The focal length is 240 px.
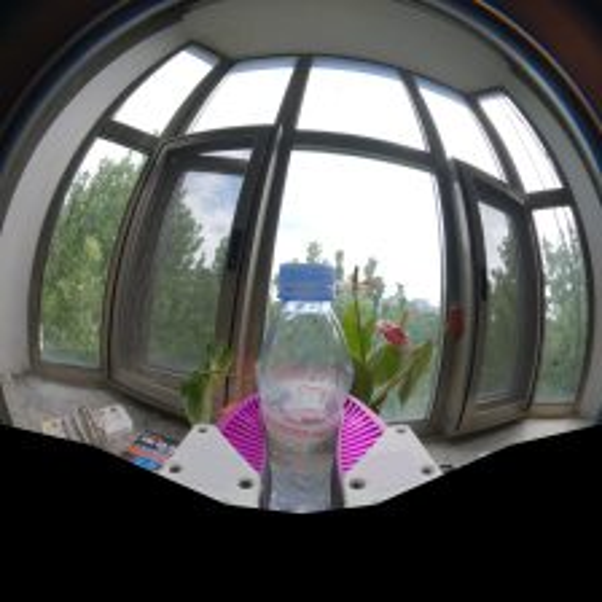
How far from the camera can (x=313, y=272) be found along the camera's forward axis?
4.25 inches

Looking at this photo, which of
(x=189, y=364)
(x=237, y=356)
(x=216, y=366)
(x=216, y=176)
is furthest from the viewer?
(x=216, y=176)

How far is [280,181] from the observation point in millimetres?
803

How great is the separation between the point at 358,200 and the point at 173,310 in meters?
0.781

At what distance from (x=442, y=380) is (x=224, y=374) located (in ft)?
2.353

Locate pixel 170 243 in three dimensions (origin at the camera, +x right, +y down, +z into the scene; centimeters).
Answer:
(-49.1, -21.4, 76.8)

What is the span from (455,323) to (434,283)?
43.3cm

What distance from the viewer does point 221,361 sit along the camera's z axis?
0.413 meters

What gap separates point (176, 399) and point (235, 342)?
0.981 feet

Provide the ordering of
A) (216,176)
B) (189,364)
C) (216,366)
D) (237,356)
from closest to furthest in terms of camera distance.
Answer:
(216,366) → (237,356) → (189,364) → (216,176)

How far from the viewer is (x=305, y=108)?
874mm

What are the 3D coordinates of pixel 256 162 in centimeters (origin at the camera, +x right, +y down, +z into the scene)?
(-15.5, -47.8, 70.5)

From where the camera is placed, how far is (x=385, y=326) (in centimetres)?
36.5

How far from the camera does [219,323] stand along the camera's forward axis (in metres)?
0.646

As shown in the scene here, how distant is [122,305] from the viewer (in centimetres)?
70.7

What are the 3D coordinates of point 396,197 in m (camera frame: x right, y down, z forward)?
(0.370, -0.400, 0.800)

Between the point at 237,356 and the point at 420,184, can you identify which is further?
the point at 420,184

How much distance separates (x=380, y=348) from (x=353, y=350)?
0.290 ft

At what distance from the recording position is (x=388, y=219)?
0.789 m

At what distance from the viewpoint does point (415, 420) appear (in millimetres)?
695

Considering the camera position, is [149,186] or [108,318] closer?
[108,318]

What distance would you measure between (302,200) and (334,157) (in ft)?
0.848

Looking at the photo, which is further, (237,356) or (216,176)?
(216,176)
